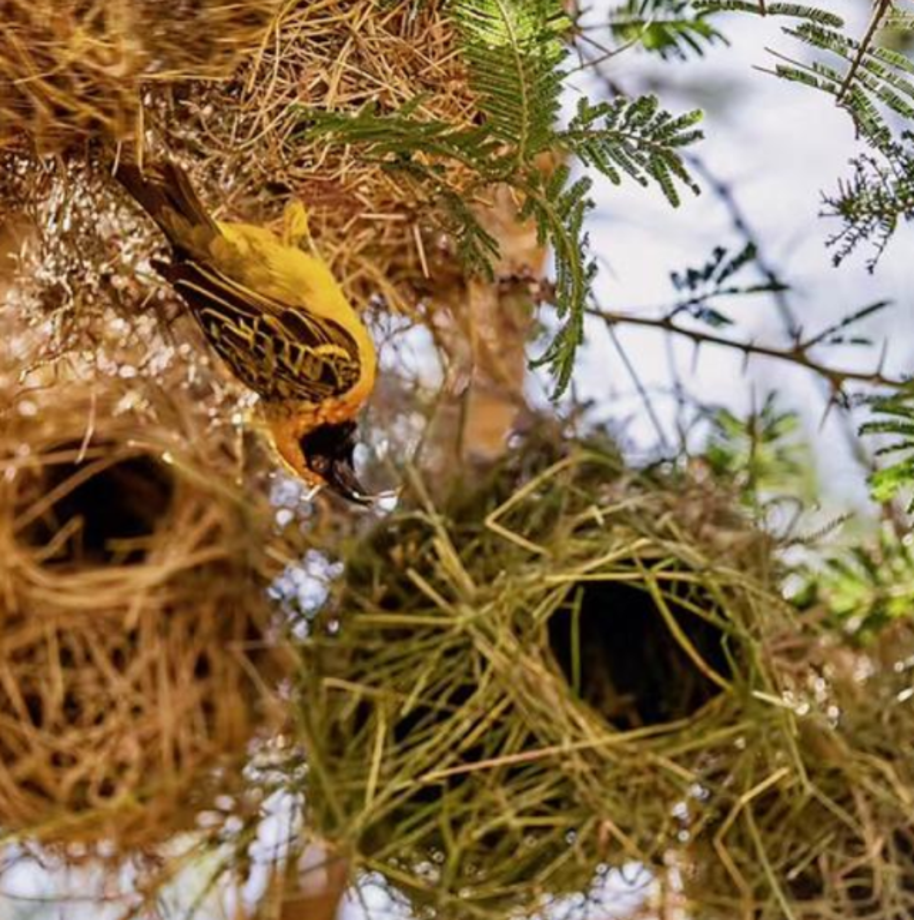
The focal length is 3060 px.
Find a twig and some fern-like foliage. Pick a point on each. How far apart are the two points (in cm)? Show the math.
Twig: at (756, 348), depth ≈ 118.6 cm
Fern-like foliage: at (717, 285), depth ≈ 119.1 cm
Difference in the image plane ≈ 2.9 cm
Depth difference = 119.1 - 118.6 = 0.5 cm
Distance = √(difference in the image plane² + depth difference²) = √(2.9² + 0.5²) = 2.9 cm
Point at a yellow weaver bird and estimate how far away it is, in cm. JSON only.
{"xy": [268, 321], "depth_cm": 99.7}
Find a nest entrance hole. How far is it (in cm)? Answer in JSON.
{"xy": [635, 653], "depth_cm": 128.2}
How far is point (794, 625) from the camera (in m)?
1.244
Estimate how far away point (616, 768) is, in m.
1.193
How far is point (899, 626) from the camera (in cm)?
128.4
